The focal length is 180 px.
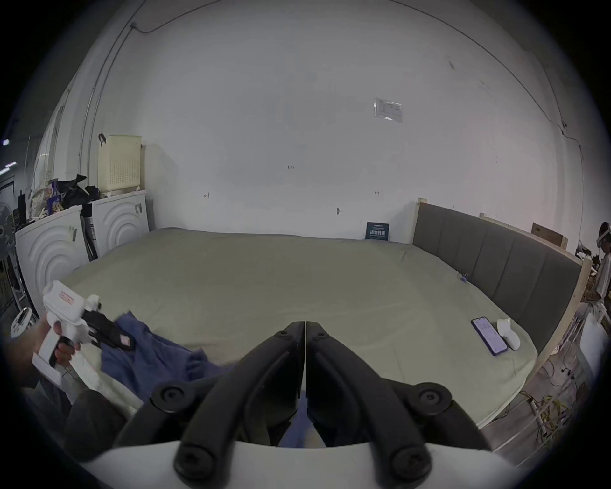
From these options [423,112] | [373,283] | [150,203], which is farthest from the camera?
[150,203]

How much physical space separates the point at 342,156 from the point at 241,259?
90.7 cm

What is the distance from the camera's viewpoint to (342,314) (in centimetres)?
48.6

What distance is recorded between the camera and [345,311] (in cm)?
49.7

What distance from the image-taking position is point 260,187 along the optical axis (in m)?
1.187

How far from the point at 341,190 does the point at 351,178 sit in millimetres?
109

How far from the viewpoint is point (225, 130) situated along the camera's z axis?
1.050 metres

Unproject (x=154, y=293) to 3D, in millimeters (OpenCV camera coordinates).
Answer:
(-524, 168, 472)

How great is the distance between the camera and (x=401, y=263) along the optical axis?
820mm

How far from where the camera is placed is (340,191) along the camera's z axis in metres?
1.185

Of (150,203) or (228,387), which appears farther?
(150,203)

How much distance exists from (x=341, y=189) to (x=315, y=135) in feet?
1.347

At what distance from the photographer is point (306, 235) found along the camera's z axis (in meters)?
1.280

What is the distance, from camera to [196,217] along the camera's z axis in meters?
1.261

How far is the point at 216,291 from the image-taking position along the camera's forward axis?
54.3 cm

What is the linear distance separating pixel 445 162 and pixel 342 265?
4.066 feet

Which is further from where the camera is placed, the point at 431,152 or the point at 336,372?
the point at 431,152

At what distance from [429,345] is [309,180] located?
110.9 centimetres

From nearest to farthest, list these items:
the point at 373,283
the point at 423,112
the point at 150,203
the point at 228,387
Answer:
the point at 228,387
the point at 373,283
the point at 423,112
the point at 150,203

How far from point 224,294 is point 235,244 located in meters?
0.528

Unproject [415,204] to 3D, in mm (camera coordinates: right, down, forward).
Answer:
(829, -303, 1179)

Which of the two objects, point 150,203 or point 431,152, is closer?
point 431,152

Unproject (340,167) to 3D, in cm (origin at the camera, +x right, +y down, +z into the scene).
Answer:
(23.2, -52.1, 113.2)
